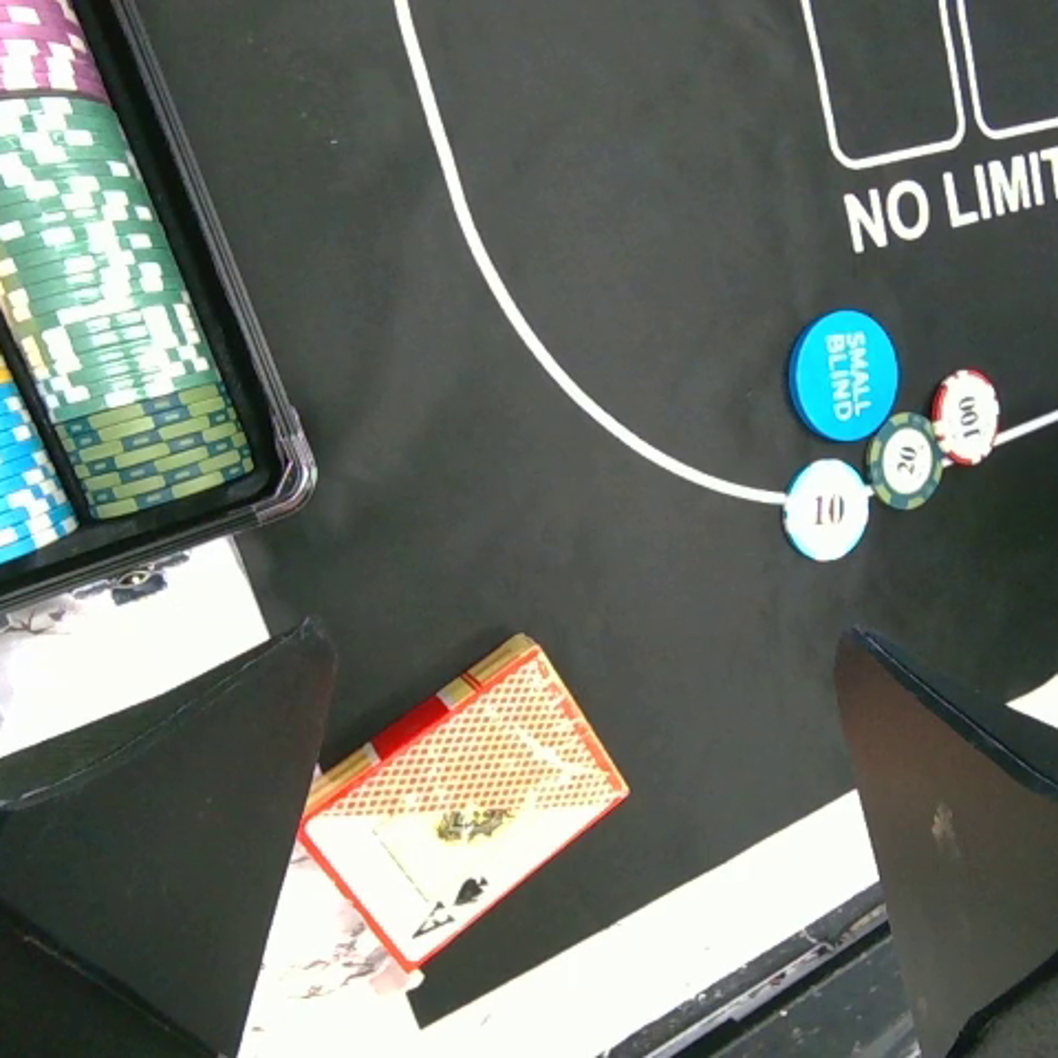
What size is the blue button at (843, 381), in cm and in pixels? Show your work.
Physical span: about 5.1 cm
Edges: (843, 309), (843, 441)
Span in pixels = 441 - 309 = 132 px
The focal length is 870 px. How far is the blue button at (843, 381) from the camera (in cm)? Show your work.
Depth = focal length * physical span / span in pixels = 870 * 5.1 / 132 = 33.6 cm
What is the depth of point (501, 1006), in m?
0.308
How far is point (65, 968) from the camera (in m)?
0.078
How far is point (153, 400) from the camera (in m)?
0.201
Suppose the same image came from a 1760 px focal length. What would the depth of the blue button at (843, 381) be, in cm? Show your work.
Depth = focal length * physical span / span in pixels = 1760 * 5.1 / 132 = 68.0 cm
